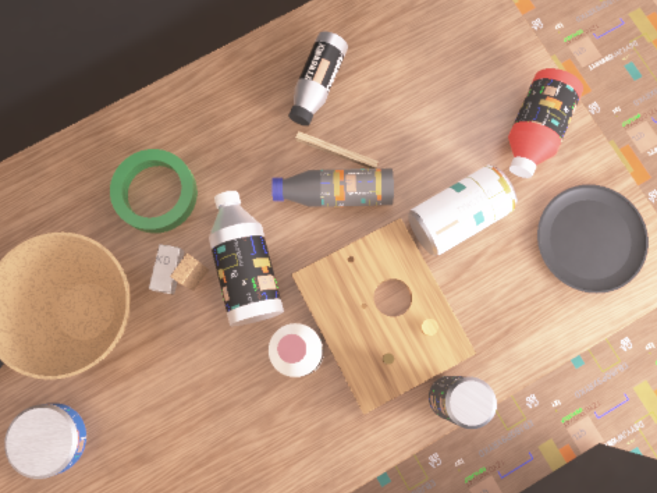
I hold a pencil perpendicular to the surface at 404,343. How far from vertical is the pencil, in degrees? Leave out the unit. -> 0
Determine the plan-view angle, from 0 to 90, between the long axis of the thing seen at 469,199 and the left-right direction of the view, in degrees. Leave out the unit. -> 30
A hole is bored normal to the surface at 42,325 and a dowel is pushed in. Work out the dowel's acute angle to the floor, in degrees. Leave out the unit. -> 34
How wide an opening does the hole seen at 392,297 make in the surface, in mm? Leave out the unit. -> 48
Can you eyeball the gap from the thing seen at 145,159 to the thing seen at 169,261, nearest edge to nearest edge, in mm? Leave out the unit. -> 20
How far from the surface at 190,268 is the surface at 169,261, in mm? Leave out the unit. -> 55
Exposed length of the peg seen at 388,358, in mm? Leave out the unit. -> 20
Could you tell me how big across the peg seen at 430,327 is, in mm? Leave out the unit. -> 20
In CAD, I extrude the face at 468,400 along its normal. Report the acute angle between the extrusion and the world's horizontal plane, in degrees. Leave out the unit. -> 90
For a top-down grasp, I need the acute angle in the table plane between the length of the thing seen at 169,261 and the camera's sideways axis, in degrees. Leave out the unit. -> 79
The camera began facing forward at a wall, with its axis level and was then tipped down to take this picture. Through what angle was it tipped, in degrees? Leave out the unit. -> 79
